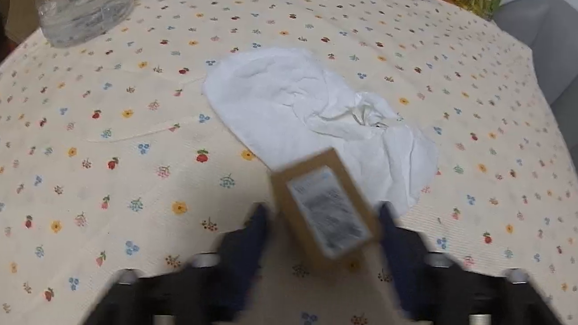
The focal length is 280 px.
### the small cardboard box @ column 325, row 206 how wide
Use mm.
31 millimetres

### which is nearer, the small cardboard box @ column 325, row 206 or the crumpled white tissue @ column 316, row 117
the small cardboard box

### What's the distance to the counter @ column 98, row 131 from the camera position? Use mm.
132 millimetres

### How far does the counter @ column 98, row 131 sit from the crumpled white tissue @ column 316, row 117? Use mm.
141 millimetres

